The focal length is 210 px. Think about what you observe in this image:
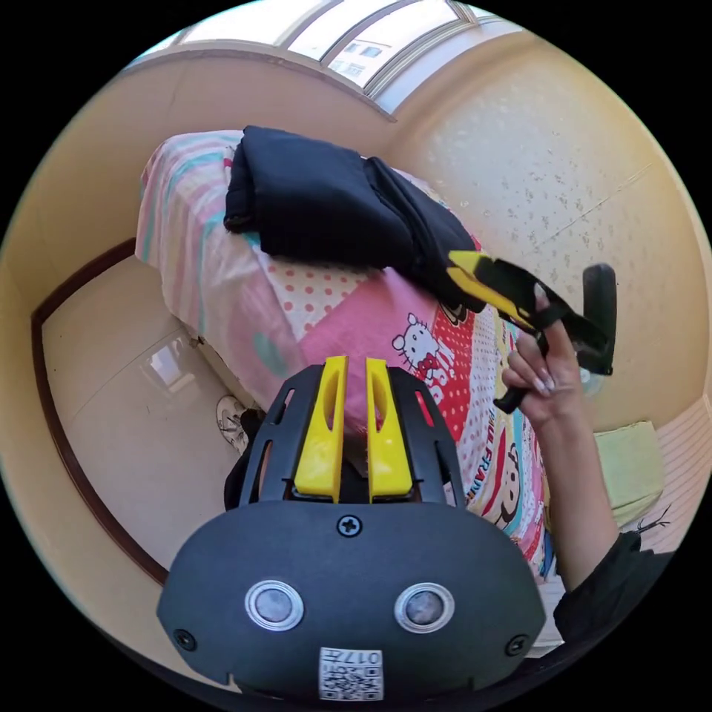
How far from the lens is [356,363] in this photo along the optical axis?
0.23 m

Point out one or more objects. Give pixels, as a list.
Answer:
- pink cartoon sheet (348, 320)
- cream wall (564, 147)
- shoe (231, 419)
- black pants (320, 201)
- green cushion (629, 467)
